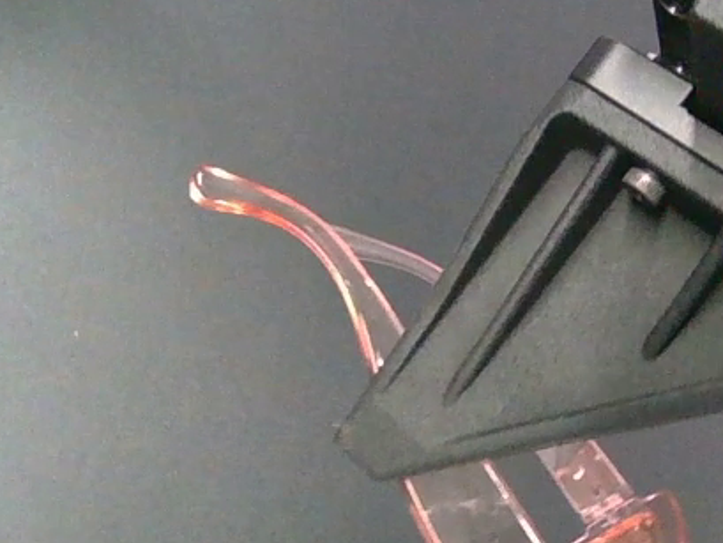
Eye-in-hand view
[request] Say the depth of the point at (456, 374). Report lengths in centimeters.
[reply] Depth: 13.2 cm.
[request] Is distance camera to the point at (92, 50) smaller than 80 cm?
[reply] Yes
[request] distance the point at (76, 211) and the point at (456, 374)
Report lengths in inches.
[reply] I'd say 10.6 in.
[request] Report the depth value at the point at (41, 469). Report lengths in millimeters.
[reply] About 330 mm from the camera.
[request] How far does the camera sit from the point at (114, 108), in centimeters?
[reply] About 37.4 cm.
